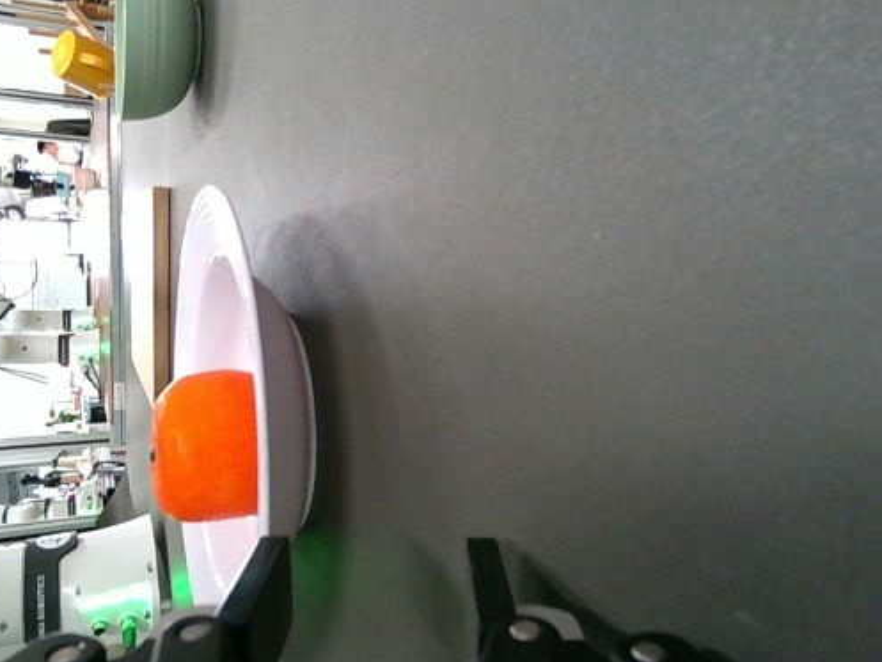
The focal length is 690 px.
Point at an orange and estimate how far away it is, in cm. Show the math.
Pixel: (204, 471)
Edges: (202, 374), (206, 519)
Span in pixels = sqrt((206 - 202)**2 + (519 - 374)**2) = 145 px
Physical span ~ 5.9 cm
Depth = focal length * physical span / span in pixels = 690 * 5.9 / 145 = 28.1 cm
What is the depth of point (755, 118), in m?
0.101
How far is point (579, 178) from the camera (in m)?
0.136
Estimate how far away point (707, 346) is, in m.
0.110
